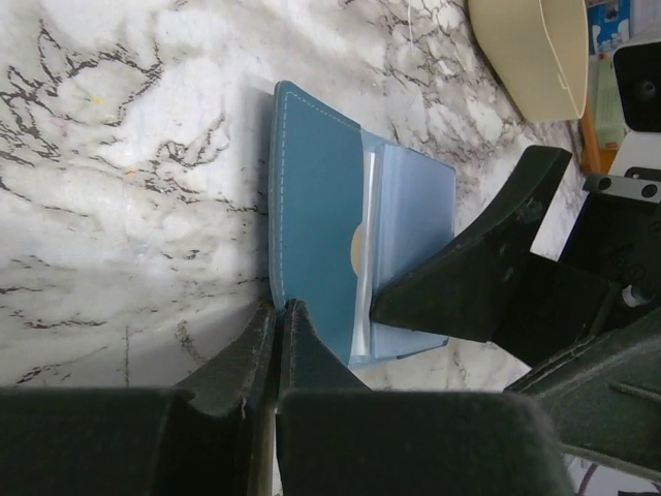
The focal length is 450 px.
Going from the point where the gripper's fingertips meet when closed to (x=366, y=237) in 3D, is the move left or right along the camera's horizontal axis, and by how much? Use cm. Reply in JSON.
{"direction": "right", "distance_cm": 3.1}

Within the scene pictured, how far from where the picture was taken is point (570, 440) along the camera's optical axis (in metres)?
0.13

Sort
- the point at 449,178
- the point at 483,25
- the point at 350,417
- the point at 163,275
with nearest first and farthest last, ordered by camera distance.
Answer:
the point at 350,417
the point at 163,275
the point at 449,178
the point at 483,25

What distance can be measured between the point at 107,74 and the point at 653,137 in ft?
0.73

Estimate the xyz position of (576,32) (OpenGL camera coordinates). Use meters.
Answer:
(0.217, 0.190, -0.407)

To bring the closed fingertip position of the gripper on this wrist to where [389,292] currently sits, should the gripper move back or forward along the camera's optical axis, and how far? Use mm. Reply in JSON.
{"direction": "forward", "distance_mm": 47}

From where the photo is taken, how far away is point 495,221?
21.0 centimetres

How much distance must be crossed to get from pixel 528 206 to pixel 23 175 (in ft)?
0.65

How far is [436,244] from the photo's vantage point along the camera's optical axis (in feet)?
0.79

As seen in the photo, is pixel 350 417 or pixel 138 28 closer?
pixel 350 417

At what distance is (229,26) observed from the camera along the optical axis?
0.14 meters

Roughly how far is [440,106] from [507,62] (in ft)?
0.29

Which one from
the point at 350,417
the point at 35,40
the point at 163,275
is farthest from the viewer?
the point at 163,275

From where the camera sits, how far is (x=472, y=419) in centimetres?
3.3

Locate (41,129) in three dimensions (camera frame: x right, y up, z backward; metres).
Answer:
(-0.064, 0.026, -0.095)

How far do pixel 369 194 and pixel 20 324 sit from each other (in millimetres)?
137

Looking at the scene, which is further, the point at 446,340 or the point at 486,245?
the point at 446,340

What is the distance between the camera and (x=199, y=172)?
0.13 meters

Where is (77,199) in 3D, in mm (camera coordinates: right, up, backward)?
(-59, 11, -101)

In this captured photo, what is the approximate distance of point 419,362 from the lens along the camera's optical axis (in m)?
0.25

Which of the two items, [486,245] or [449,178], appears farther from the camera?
[449,178]

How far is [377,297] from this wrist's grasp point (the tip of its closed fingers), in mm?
60

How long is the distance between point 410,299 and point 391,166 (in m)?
0.06

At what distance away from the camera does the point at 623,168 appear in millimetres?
213

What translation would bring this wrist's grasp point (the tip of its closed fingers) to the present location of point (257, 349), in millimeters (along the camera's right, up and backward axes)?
(0, -2, 51)

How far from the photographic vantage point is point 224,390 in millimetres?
75
